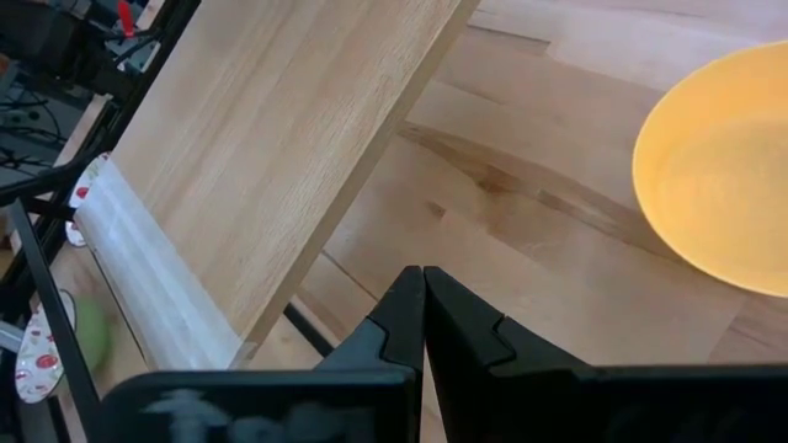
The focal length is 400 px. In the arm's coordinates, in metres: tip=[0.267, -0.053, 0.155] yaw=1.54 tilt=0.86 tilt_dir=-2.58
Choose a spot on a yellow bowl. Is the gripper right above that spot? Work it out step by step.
Yellow bowl: at (709, 164)
Going straight down, the gripper lands at: (558, 325)
Offset right in the picture ≈ 0.089 m
Offset up in the picture ≈ 0.083 m
Picture right, in the arm's axes = (cos(yaw), sin(yaw)) = (cos(1.54), sin(1.54)) = (0.031, 1.000)
Picture up, in the arm's axes = (-sin(yaw), cos(yaw)) = (-1.000, 0.031)
Move = offset right × picture right + offset up × picture up = 0.089 × (0.031, 1.000) + 0.083 × (-1.000, 0.031) = (-0.080, 0.092) m
New position = tip + move = (0.267, -0.053) + (-0.080, 0.092) = (0.187, 0.039) m
Distance to move = √((-0.080)² + 0.092²) = 0.122 m
Lined up (within 0.02 m)? 0.122 ≥ 0.02, so no
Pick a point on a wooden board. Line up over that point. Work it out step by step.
Wooden board: at (286, 90)
Going straight down, the gripper lands at: (558, 325)
Offset right in the picture ≈ -0.084 m
Offset up in the picture ≈ 0.106 m
Picture right, in the arm's axes = (cos(yaw), sin(yaw)) = (cos(1.54), sin(1.54)) = (0.031, 1.000)
Picture up, in the arm's axes = (-sin(yaw), cos(yaw)) = (-1.000, 0.031)
Move = offset right × picture right + offset up × picture up = -0.084 × (0.031, 1.000) + 0.106 × (-1.000, 0.031) = (-0.109, -0.081) m
New position = tip + move = (0.267, -0.053) + (-0.109, -0.081) = (0.158, -0.134) m
Distance to move = √((-0.109)² + (-0.081)²) = 0.136 m
Lined up already (within 0.02 m)? 0.136 ≥ 0.02, so no
